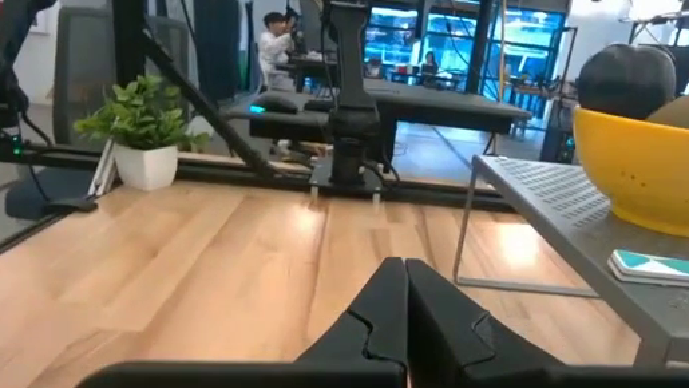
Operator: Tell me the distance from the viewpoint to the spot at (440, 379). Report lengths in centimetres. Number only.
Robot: 6.9
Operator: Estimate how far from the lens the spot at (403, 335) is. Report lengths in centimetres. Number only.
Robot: 6.7
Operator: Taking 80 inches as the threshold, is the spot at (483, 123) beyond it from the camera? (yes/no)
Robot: no
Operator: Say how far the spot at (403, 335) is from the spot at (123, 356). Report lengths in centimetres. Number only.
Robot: 34.8
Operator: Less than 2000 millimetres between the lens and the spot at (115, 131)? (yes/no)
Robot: yes
